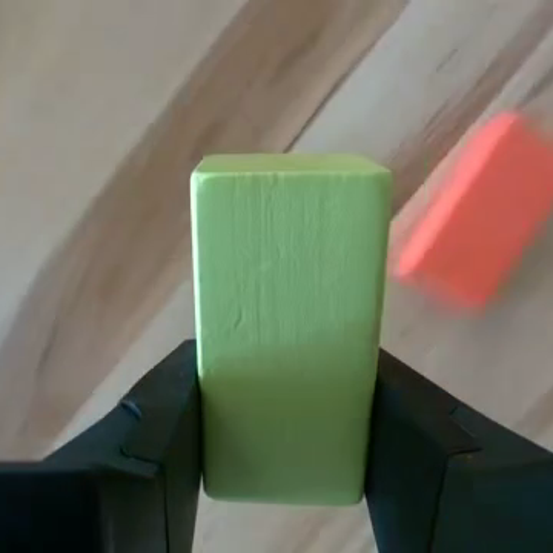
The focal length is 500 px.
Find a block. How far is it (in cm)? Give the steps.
Position in the image: (291, 208)
Edges: (197, 328), (378, 328)
Apparent span = 378 - 197 = 181 px
Physical span ≈ 2.9 cm
Depth = focal length · physical span / apparent span = 500 · 2.9 / 181 = 8.0 cm
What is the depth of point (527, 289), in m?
0.177
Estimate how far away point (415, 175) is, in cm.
17.3
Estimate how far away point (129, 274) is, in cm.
17.6
